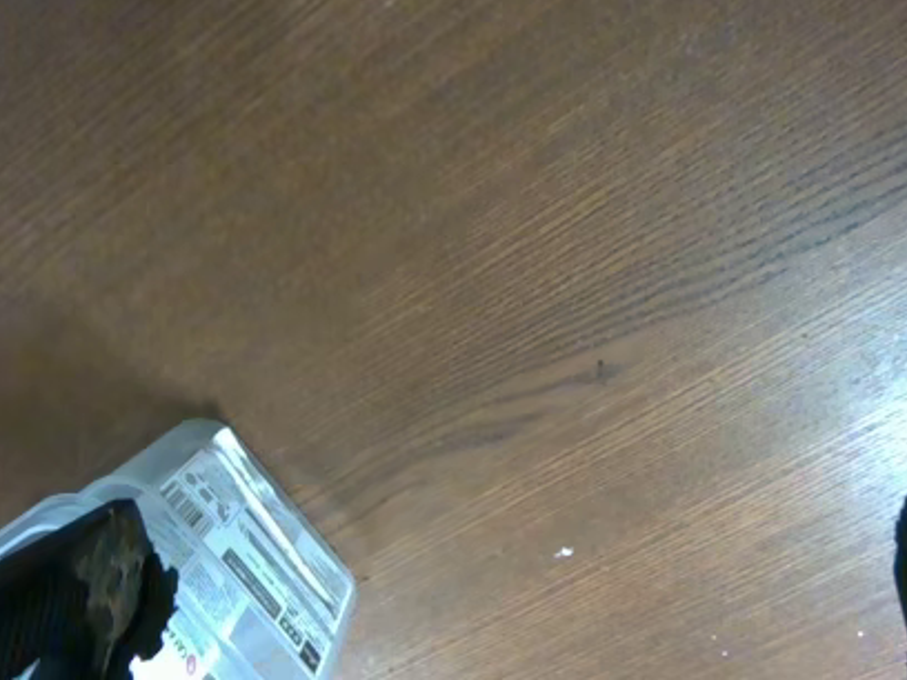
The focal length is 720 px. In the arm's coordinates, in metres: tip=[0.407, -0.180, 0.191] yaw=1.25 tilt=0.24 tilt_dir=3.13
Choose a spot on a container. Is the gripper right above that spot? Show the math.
Container: pixel (258, 625)
Going straight down, the gripper lands at: (536, 266)
Offset right in the picture ≈ -0.094 m
Offset up in the picture ≈ -0.118 m
Picture right, in the arm's axes = (cos(yaw), sin(yaw)) = (cos(1.25), sin(1.25)) = (0.315, 0.949)
Picture up, in the arm's axes = (-sin(yaw), cos(yaw)) = (-0.949, 0.315)
Move = offset right × picture right + offset up × picture up = -0.094 × (0.315, 0.949) + (-0.118) × (-0.949, 0.315) = (0.082, -0.126) m
Target = tip + move = (0.407, -0.180) + (0.082, -0.126) = (0.489, -0.306) m
Distance to move = √(0.082² + (-0.126)²) = 0.150 m
Lined up (within 0.02 m)? 0.150 ≥ 0.02, so no
